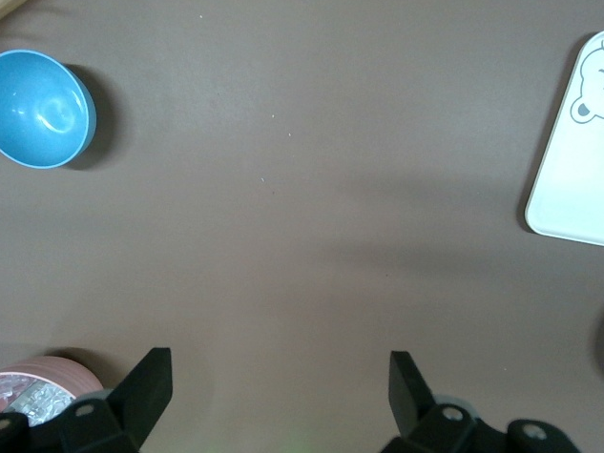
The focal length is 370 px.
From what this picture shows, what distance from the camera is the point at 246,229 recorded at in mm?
532

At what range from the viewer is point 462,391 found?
1.951ft

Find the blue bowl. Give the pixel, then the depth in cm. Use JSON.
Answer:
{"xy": [39, 106], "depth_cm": 47.8}

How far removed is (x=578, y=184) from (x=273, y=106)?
0.435m

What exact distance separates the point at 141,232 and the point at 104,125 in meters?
0.153

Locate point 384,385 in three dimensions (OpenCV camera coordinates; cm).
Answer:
(13.3, 25.8, 59.4)

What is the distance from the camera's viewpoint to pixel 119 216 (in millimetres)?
529

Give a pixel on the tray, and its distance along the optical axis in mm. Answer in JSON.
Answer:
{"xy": [569, 179], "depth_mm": 506}

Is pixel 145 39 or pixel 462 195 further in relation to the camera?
pixel 462 195

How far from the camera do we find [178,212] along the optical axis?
52.6cm

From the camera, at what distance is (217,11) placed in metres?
0.464

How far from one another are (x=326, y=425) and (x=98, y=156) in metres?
0.547

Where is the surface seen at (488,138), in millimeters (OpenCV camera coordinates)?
(252, -119, 498)

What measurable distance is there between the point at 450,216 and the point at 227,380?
430 mm

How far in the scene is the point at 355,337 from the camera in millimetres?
572

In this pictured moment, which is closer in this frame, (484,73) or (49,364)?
(484,73)

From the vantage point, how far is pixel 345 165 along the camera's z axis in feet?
1.668

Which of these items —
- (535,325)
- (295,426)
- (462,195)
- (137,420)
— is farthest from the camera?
(295,426)

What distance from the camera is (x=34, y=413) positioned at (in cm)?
53.6
